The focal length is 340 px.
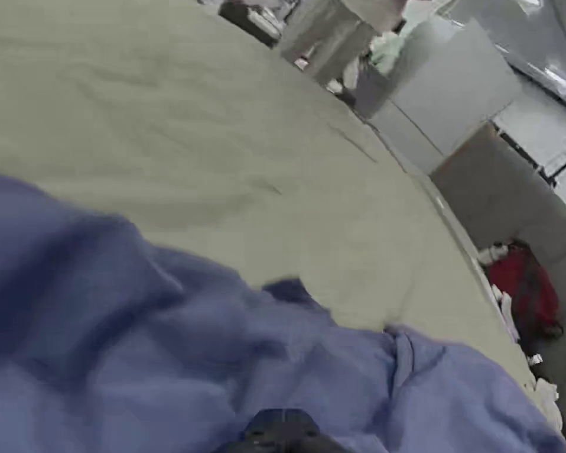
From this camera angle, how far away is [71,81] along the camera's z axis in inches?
7.94

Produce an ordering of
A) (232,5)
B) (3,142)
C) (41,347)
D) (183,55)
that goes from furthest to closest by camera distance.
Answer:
1. (232,5)
2. (183,55)
3. (3,142)
4. (41,347)

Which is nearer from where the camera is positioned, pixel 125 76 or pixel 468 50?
pixel 125 76

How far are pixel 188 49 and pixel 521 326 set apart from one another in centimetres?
94.4

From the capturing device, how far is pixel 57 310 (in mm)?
94

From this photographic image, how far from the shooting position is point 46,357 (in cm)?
8.7

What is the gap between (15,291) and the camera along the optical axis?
8.6 centimetres

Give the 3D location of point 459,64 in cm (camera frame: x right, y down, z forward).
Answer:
(166.4, -160.7, 274.2)

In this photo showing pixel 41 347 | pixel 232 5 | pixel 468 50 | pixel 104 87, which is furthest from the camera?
pixel 232 5

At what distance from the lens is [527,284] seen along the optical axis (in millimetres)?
746

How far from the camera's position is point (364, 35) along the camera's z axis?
1.322 metres

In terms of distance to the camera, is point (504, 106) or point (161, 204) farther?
point (504, 106)

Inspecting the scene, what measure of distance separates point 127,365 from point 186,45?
450 mm

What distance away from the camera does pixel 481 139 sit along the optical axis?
117.9 centimetres

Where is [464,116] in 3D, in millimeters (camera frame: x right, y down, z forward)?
(1853, -1191, 3076)

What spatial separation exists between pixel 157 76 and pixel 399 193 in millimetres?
511

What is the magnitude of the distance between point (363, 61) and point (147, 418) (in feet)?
11.074

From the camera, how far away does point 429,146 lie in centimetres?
332.1

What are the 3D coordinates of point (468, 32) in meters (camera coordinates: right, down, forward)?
(1.695, -1.870, 2.533)

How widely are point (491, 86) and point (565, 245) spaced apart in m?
2.832

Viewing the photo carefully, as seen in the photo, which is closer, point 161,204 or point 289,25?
point 161,204

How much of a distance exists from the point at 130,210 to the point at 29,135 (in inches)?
2.95

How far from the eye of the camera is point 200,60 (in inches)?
16.17
